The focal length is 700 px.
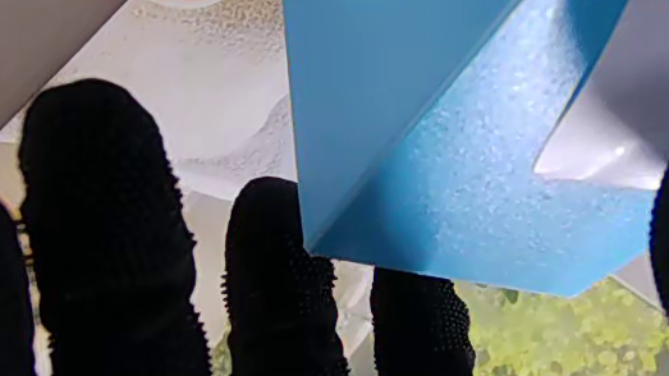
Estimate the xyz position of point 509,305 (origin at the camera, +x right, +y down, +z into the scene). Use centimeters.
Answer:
(10.7, 7.3, 44.1)

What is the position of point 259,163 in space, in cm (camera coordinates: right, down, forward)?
(-4.8, -1.6, 44.1)

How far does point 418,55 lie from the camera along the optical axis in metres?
0.10

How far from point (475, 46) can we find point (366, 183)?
0.094ft

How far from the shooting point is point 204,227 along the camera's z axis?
0.42 metres

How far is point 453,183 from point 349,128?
0.062ft

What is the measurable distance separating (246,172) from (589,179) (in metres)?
0.34

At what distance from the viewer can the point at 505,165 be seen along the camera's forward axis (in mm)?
113

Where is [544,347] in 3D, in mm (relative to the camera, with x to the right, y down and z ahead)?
(127, 98, 436)

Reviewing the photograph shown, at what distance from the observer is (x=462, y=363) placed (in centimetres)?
14.1

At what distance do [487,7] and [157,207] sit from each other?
5.1 cm

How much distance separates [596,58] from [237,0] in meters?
0.42

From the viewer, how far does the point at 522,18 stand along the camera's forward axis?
0.09 m

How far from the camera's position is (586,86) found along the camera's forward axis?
10.2cm

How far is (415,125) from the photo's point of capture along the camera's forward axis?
104 millimetres

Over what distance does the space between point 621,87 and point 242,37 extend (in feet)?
1.31

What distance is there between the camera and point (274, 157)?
445mm

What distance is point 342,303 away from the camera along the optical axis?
41.8 cm
